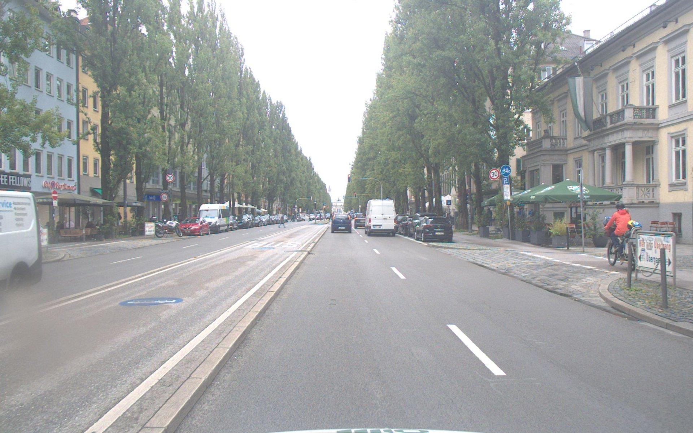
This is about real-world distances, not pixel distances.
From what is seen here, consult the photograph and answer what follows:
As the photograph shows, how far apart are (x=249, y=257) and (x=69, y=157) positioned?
117ft

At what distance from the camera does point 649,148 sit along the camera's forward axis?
3128 cm

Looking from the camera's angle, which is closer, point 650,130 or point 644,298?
point 644,298

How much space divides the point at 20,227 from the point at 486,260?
1374cm

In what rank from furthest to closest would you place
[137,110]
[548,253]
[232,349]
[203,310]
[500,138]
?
1. [137,110]
2. [500,138]
3. [548,253]
4. [203,310]
5. [232,349]

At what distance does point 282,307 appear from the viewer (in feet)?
31.6

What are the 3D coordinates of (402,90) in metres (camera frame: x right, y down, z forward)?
(4.31, -10.06, 50.26)

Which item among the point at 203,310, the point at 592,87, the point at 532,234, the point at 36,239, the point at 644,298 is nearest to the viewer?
the point at 203,310

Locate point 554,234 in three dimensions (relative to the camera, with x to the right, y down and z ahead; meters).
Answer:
(9.01, 0.90, 25.87)

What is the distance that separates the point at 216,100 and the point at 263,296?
62436 millimetres

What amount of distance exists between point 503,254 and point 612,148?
17.4 meters

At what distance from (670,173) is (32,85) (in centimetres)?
4171

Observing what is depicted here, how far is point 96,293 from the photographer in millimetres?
10701

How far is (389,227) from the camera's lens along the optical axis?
41107mm

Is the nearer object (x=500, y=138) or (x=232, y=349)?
(x=232, y=349)

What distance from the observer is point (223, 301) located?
9616 mm

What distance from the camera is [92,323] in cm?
768

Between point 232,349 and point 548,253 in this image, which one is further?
point 548,253

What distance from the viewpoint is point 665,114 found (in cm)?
2919

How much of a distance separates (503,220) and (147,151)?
24.4m

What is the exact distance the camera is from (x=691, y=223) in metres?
27.0

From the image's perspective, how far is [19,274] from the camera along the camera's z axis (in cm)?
996

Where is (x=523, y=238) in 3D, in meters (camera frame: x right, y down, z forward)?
(8.82, 1.26, 30.02)
